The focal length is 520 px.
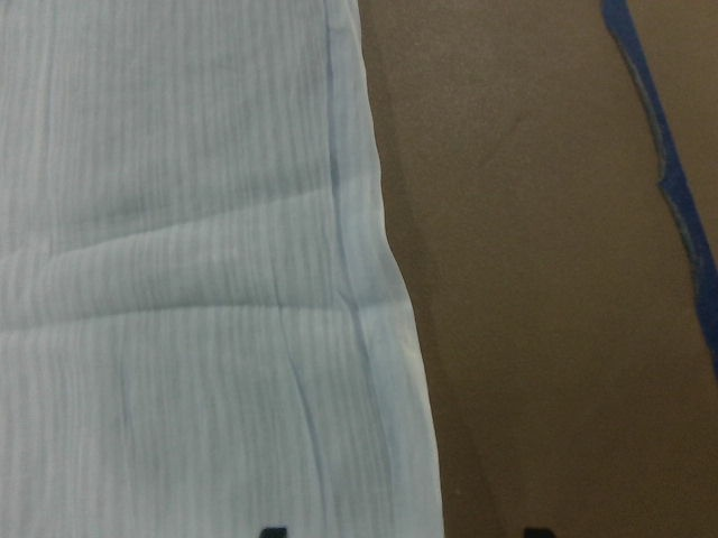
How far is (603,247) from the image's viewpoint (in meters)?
0.169

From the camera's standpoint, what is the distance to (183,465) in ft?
0.548

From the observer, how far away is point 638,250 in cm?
16.8

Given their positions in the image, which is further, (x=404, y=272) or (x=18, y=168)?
(x=18, y=168)

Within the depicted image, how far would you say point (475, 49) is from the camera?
195 millimetres

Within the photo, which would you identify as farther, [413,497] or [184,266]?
[184,266]

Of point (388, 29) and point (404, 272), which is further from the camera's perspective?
point (388, 29)

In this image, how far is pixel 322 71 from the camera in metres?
0.199

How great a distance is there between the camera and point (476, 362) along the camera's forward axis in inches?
6.49

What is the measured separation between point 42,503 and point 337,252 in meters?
0.128

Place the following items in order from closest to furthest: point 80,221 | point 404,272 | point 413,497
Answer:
point 413,497, point 404,272, point 80,221

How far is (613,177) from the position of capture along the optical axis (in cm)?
17.5

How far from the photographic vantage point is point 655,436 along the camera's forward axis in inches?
6.02

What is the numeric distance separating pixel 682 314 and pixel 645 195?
4.0 cm

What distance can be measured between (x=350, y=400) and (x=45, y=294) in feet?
0.390

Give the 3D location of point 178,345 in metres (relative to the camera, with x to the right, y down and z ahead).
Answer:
(-0.062, 0.027, 0.178)

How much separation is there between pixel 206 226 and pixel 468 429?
11.3 centimetres

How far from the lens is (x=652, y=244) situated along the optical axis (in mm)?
168

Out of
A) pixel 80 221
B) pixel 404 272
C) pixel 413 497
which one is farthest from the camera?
pixel 80 221

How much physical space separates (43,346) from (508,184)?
174mm

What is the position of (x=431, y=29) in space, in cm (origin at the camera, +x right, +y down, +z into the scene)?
(2.7, -9.1, 19.9)

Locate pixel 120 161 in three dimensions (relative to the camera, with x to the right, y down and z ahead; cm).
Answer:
(-9.3, -4.1, 20.0)
